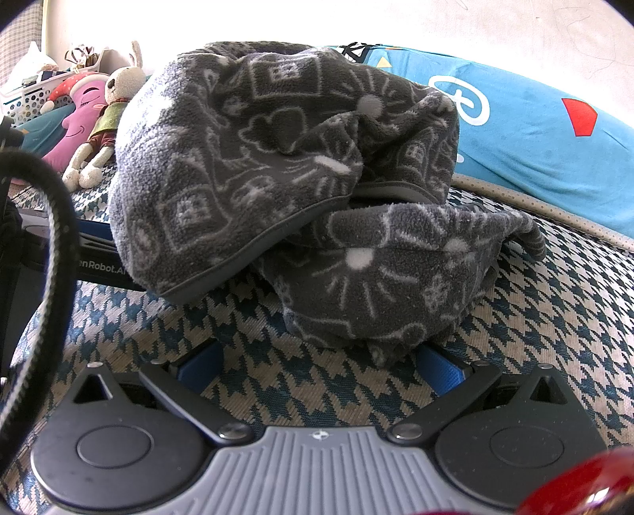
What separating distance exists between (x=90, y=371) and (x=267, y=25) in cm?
63.9

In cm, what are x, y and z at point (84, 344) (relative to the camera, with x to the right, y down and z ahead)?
(-17.5, 5.3, 16.4)

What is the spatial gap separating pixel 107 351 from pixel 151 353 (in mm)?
40

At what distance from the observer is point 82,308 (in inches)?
7.52

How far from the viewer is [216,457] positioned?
0.151ft

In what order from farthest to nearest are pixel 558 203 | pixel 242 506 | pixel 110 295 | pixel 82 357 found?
pixel 558 203
pixel 110 295
pixel 82 357
pixel 242 506

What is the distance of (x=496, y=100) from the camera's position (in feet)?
1.011

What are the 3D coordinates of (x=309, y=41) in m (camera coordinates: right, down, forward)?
(-0.017, -0.432, 0.426)

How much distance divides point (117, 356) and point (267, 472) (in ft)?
0.567

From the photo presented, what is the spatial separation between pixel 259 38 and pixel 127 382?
638mm

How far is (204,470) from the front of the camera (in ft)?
0.138

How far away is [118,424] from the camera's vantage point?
0.157 feet

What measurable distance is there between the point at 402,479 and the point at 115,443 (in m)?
0.056

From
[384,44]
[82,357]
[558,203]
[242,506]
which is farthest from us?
[384,44]

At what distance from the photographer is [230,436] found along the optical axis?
0.173 feet

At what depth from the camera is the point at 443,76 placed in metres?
0.332

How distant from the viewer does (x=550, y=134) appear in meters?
0.286

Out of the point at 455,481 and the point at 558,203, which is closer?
the point at 455,481

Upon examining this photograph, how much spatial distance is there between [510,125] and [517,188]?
0.301 ft

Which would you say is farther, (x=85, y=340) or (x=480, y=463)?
(x=85, y=340)

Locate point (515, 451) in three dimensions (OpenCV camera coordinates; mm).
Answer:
(39, 36, 41)

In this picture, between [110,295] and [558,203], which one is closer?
[110,295]

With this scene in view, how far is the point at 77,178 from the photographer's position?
40.8cm
